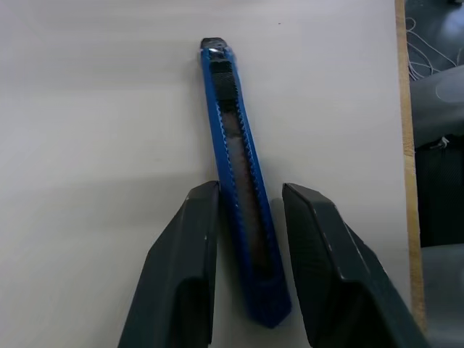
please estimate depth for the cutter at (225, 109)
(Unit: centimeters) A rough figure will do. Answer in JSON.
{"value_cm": 11}
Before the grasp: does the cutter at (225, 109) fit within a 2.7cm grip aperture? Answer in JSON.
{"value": true}
